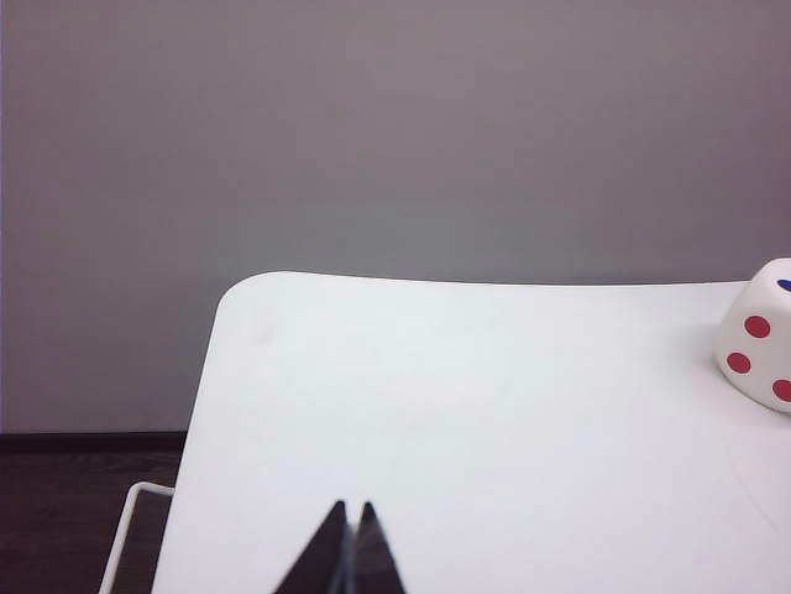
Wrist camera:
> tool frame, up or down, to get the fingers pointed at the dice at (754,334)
down
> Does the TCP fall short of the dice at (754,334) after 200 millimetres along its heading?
yes
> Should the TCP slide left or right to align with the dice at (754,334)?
right
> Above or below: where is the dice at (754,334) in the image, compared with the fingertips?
above
